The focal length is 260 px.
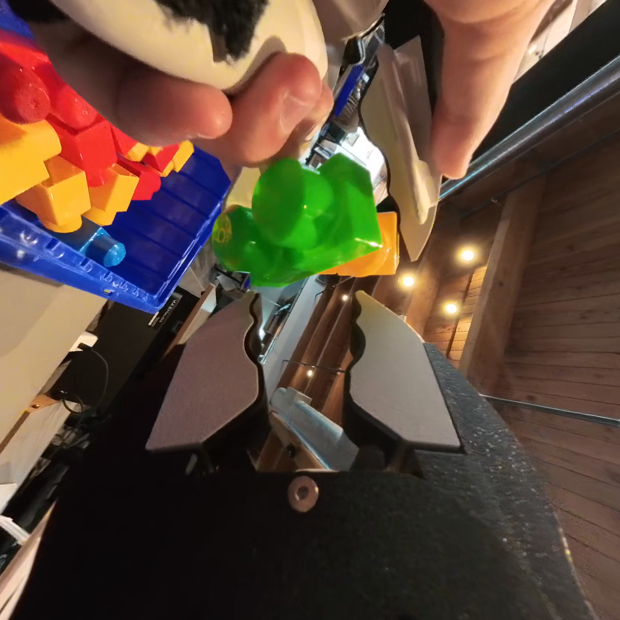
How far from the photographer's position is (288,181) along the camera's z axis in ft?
0.254

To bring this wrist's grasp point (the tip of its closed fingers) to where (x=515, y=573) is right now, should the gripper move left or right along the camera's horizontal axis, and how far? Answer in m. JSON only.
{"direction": "right", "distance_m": 0.034}

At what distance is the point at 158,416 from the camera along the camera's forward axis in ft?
0.223

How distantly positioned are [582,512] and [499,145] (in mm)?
3622

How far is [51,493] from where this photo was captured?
1.486 meters

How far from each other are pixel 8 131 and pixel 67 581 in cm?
22.0

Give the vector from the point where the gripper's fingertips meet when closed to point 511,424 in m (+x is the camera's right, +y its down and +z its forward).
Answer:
(1.754, 1.009, 2.123)

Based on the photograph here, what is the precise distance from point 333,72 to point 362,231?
61mm

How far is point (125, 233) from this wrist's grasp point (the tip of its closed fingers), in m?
0.282

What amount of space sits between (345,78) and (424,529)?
314.5 cm

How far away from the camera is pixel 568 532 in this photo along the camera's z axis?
166.8cm

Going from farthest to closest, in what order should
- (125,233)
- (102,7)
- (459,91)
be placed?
1. (125,233)
2. (459,91)
3. (102,7)

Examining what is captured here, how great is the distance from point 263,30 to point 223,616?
0.102 m

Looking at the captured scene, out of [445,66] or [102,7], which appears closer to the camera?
[102,7]

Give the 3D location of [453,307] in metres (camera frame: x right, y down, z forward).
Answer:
(1.895, -0.036, 3.427)

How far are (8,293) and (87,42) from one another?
30.3 cm

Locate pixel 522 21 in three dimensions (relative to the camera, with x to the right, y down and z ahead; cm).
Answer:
(5.1, -7.0, 6.3)

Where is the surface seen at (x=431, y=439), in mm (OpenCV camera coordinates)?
(29, 31, 63)

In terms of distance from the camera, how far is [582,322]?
7.163ft

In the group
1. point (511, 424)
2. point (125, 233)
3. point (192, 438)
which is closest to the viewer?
point (192, 438)

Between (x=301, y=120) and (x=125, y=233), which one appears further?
(x=125, y=233)

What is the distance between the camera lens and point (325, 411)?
4541 mm

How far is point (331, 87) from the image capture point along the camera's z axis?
0.096 m

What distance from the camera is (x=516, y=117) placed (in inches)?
124.08

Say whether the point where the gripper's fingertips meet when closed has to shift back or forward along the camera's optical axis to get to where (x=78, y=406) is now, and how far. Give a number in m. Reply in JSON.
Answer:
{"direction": "forward", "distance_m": 0.351}

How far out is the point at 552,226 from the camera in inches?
113.94

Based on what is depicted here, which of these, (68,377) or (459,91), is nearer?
(459,91)
